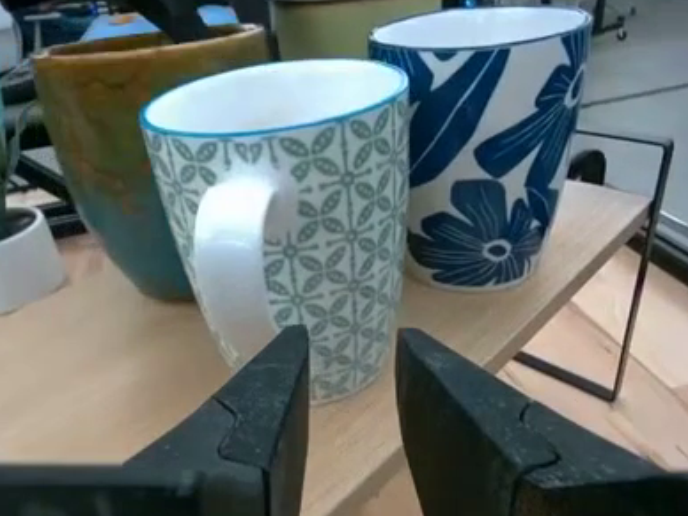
Can you tell how far the surface at (273,449) is from the camera in millimetres?
=> I'd estimate 64 mm.
Point to the shelf. Write "NOT_FOUND" for anything that's not in the picture.
=> (96,357)
In this picture, how far from the camera is the cream mug near (344,11) in millimetres? Write "NOT_FOUND" for anything that's not in the picture.
=> I'd say 299 mm.
distance from camera to the surface at (231,327) in millimetres?
=> The camera is 155 mm from the surface at (231,327).
